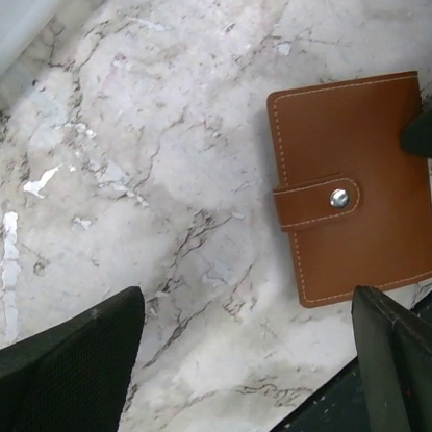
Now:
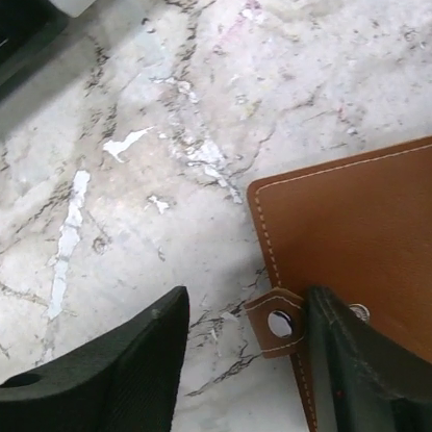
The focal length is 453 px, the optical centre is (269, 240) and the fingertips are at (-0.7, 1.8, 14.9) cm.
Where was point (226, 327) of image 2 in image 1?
[162, 303]
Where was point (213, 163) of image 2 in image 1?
[119, 181]
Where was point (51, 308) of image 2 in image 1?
[8, 334]
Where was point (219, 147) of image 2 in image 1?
[120, 167]
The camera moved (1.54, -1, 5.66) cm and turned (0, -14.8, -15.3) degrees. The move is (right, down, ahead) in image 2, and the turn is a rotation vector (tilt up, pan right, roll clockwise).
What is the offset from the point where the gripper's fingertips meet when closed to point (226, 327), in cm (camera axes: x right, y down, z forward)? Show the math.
In image 1: (162, 303)
Lens distortion: small
With the camera's turn undone = (162, 303) rotated by (0, 14.8, 15.3) degrees = (267, 287)
Disparity in x = 267 - 226 = 41 px
Pixels from centre = 267 - 269 = -2 px
Depth = (focal length · move right - pixels from centre · move ahead) / disparity = (453 · 1.54 - (-2) · 5.66) / 41 = (697.62 - (-11.32)) / 41 = 708.94 / 41 = 17.3 cm
Right of the camera = (x - centre x) · depth / focal length = (226 - 269) · 17.3 / 453 = -1.6 cm
Down from the camera = (y - centre y) · depth / focal length = (327 - 240) · 17.3 / 453 = 3.3 cm
From the fingertips = (right, down, depth) - fingertips = (-1.6, 3.3, 17.3) - (-0.7, 1.8, 14.9) = (-0.9, 1.5, 2.4) cm
Would the fingertips close on that exact spot? no
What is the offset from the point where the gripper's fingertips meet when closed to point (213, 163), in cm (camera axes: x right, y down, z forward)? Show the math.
In image 1: (119, 181)
Lens distortion: small
With the camera's turn undone = (119, 181) rotated by (0, 14.8, 15.3) degrees = (259, 163)
Disparity in x = 259 - 213 = 46 px
Pixels from centre = 259 - 269 = -10 px
Depth = (focal length · move right - pixels from centre · move ahead) / disparity = (453 · 1.54 - (-10) · 5.66) / 46 = (697.62 - (-56.6)) / 46 = 754.22 / 46 = 16.4 cm
Right of the camera = (x - centre x) · depth / focal length = (213 - 269) · 16.4 / 453 = -2.0 cm
Down from the camera = (y - centre y) · depth / focal length = (163 - 240) · 16.4 / 453 = -2.8 cm
From the fingertips = (right, down, depth) - fingertips = (-2.0, -2.8, 16.4) - (-0.7, 1.8, 14.9) = (-1.3, -4.6, 1.5) cm
Would the fingertips close on that exact spot? no
